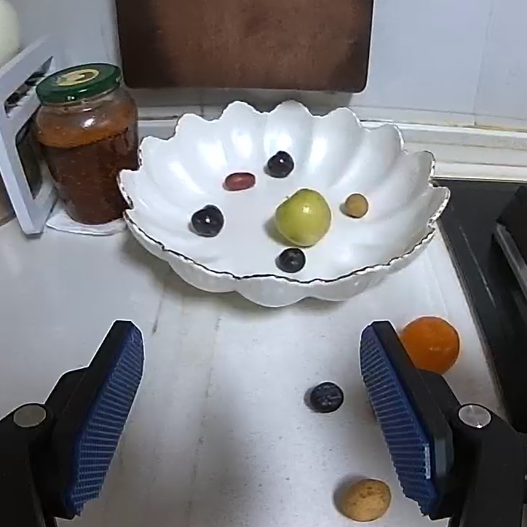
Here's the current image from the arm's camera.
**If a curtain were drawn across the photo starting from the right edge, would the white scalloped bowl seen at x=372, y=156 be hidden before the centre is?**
Yes.

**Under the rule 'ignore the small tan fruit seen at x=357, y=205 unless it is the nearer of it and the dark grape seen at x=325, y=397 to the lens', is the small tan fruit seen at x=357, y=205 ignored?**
Yes.

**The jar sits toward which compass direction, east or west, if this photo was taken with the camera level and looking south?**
East.

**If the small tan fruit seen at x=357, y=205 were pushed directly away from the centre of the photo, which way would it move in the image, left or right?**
Right.

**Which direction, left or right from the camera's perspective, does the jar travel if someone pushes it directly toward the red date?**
Right.

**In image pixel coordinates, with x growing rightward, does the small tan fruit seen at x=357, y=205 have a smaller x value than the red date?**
No.

